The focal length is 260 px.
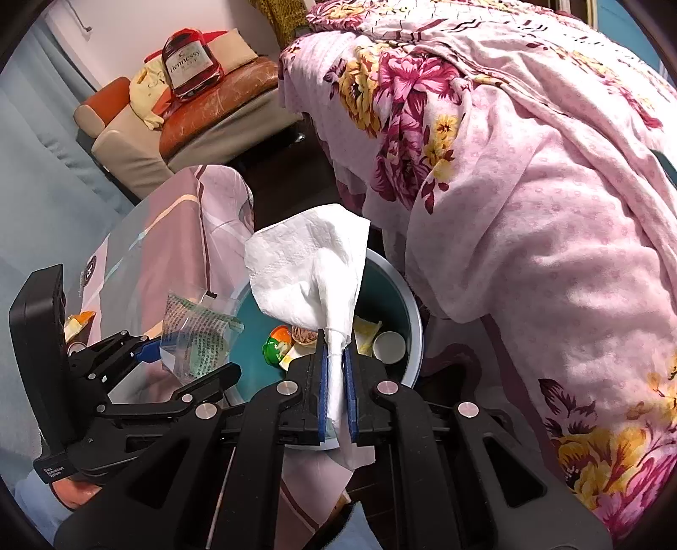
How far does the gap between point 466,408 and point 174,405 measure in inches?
5.51

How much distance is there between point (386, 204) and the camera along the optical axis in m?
0.304

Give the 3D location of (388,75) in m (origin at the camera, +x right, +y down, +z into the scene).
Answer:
(0.059, -0.216, 0.219)

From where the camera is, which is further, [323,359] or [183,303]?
[183,303]

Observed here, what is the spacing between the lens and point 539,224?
12.4 cm

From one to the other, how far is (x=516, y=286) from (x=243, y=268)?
44.2 centimetres

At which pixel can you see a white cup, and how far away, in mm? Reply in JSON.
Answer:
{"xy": [388, 346], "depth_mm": 318}

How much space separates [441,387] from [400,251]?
30.6 cm

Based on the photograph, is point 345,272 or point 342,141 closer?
point 345,272

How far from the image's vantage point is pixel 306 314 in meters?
0.128

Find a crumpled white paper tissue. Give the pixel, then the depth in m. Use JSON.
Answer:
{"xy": [309, 275], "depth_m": 0.132}

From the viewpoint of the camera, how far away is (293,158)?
1.161m

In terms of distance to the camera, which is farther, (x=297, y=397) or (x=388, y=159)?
(x=388, y=159)

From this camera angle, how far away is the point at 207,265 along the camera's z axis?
0.330m

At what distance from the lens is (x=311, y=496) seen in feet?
0.716

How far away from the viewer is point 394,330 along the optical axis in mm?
335

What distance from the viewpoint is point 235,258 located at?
1.500 feet

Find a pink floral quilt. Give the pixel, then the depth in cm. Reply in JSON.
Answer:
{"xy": [529, 212], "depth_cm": 13.1}

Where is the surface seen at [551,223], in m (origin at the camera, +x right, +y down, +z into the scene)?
(0.135, -0.031, 0.117)

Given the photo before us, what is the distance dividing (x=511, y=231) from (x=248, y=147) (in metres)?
1.168
